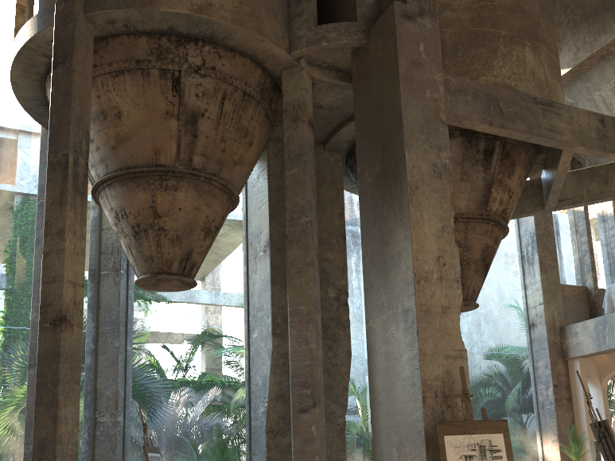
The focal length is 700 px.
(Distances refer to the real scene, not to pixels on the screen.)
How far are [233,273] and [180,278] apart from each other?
17.0 meters

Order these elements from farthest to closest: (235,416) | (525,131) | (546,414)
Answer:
(235,416) → (546,414) → (525,131)

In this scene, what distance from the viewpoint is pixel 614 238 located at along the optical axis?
16.6 metres

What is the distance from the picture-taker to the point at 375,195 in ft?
27.7

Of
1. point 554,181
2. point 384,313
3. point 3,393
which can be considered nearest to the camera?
point 384,313

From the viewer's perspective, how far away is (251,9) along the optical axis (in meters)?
8.95

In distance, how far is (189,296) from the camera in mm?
47805

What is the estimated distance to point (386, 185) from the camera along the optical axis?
8.23 metres

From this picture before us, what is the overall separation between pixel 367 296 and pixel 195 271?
2493 mm

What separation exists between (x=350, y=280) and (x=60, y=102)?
4268 cm

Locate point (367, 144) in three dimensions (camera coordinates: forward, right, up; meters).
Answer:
(8.79, 0.74, 1.05)

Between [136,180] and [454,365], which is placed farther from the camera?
[136,180]

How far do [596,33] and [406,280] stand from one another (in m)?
9.92

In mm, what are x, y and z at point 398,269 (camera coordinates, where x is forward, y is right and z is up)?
(7755, 1008, -431)

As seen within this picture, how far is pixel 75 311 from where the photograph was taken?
7310mm

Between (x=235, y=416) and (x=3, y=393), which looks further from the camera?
(x=235, y=416)

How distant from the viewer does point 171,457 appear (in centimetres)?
4101

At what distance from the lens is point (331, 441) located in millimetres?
10546

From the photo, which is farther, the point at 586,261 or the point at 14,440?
the point at 14,440

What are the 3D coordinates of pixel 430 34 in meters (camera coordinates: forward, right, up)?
(8.68, 1.47, 2.32)

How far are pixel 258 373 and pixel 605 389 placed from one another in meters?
8.76

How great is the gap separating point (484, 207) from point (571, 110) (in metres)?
1.89

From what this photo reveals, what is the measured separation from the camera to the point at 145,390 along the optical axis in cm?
3985
